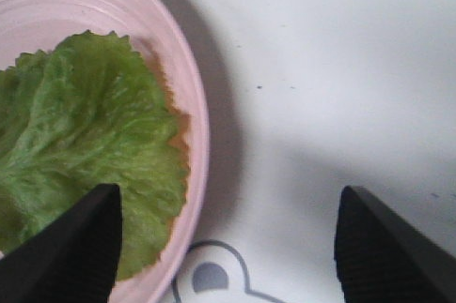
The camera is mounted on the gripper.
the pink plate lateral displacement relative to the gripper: 11.8 cm to the left
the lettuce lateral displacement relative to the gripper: 6.9 cm to the left
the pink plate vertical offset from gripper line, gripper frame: 3.2 cm up
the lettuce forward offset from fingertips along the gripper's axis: 9.1 cm
